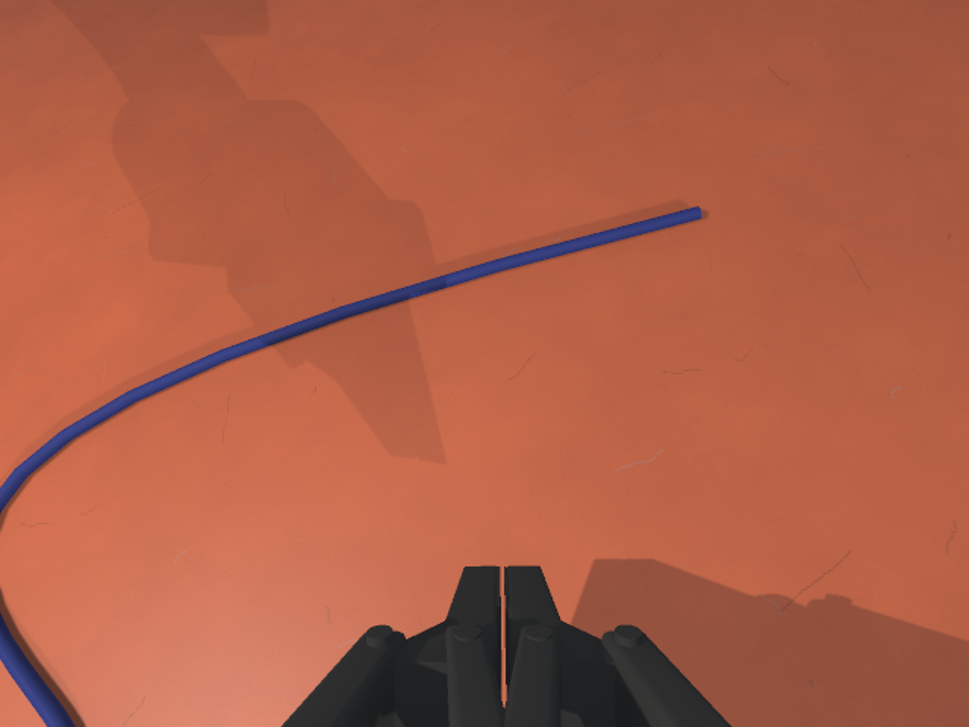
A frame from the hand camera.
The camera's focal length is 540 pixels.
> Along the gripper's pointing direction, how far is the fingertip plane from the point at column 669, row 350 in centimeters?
6.8
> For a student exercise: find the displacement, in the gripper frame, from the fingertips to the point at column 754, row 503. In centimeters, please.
right: 7.7 / up: 1.5 / forward: 3.8
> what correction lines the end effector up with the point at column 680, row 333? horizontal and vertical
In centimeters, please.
right: 6.5 / up: 6.7
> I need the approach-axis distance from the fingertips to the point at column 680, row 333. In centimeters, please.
7.1
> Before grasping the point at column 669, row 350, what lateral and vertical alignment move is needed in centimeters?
right: 6.0 / up: 6.1
